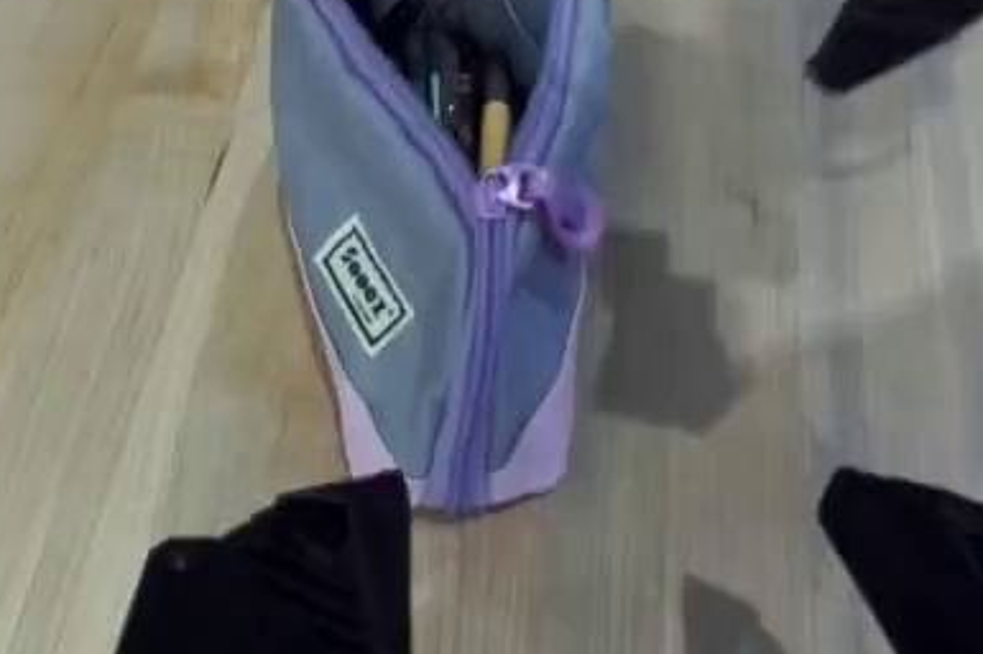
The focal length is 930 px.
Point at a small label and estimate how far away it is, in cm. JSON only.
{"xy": [371, 297], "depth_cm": 27.6}
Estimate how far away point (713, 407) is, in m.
0.328
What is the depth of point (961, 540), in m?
0.167
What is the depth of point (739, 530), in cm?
30.9
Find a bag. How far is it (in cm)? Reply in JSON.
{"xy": [440, 246], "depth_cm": 25.4}
